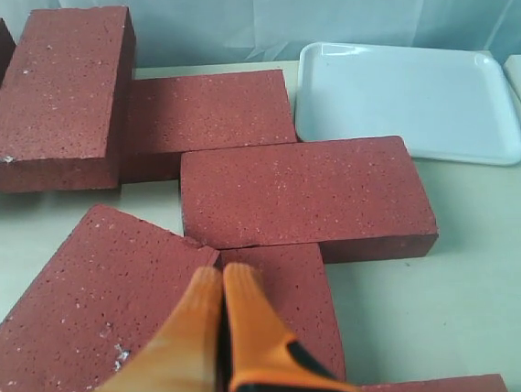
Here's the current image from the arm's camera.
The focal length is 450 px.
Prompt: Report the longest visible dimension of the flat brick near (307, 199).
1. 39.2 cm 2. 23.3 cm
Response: 2

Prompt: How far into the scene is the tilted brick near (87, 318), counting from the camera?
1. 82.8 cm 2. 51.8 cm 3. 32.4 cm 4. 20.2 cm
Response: 3

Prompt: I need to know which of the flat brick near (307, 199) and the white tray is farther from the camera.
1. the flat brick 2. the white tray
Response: 2

